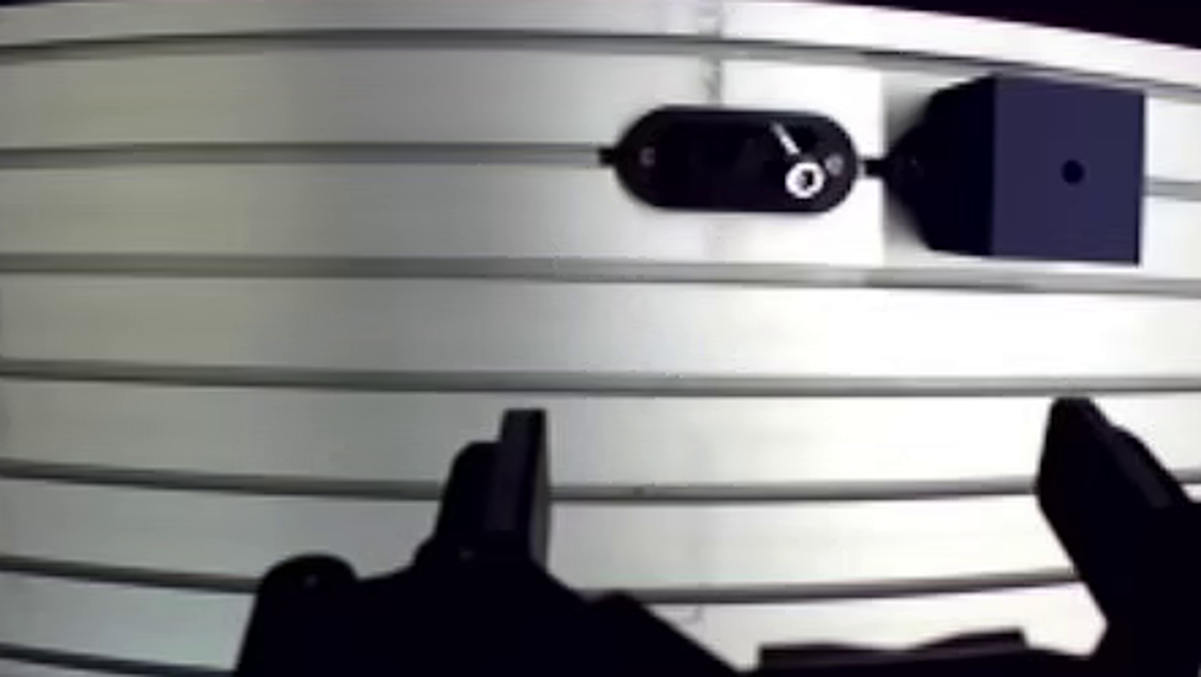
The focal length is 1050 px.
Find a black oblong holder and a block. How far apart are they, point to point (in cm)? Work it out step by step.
Black oblong holder: at (707, 161), depth ≈ 44.6 cm
Block: at (1023, 172), depth ≈ 39.7 cm
Offset in the image plane ≈ 12.5 cm
Depth offset = 44.6 − 39.7 = 4.9 cm
Total distance = √(offset in the image plane² + depth offset²) = √(12.5² + 4.9²) = 13.4 cm
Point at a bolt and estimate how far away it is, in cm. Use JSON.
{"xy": [808, 186], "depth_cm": 44.9}
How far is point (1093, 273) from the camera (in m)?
0.48
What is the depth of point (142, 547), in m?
0.45
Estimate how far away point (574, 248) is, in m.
0.46
